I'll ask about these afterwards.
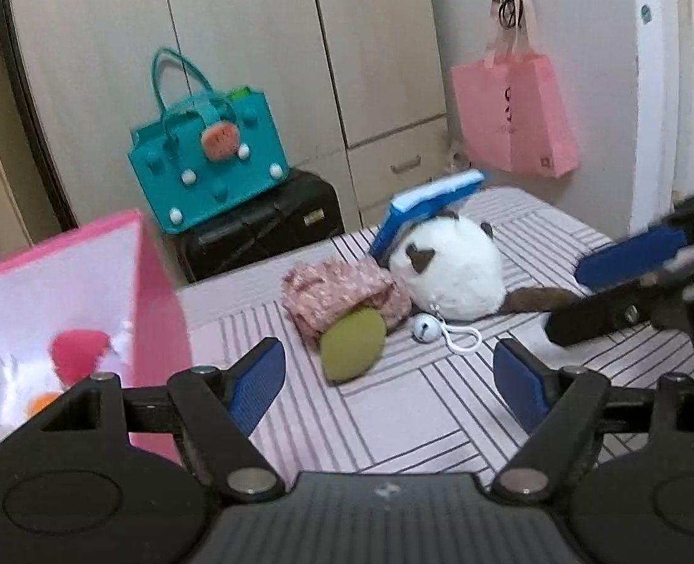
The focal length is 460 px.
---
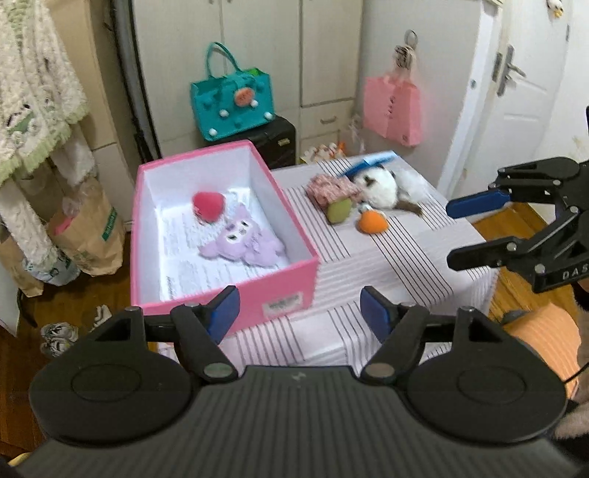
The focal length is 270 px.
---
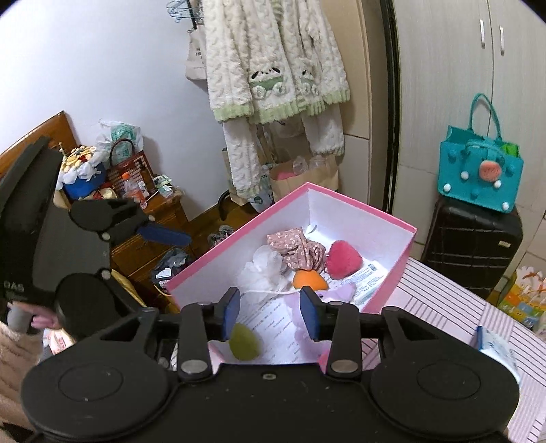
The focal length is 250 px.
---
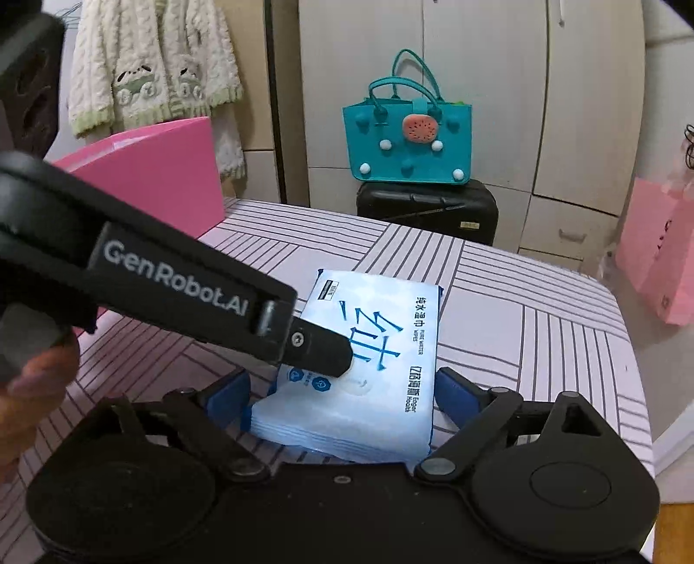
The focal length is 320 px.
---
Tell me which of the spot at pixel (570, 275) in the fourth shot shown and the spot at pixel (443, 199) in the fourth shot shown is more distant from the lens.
the spot at pixel (443, 199) in the fourth shot shown
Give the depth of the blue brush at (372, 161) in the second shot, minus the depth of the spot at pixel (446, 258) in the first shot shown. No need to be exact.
6 inches
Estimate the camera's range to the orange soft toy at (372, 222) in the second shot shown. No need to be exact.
18 inches
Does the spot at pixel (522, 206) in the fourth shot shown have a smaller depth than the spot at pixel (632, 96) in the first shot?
no
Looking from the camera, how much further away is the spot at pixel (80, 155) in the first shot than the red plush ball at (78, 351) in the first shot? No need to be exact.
22 inches
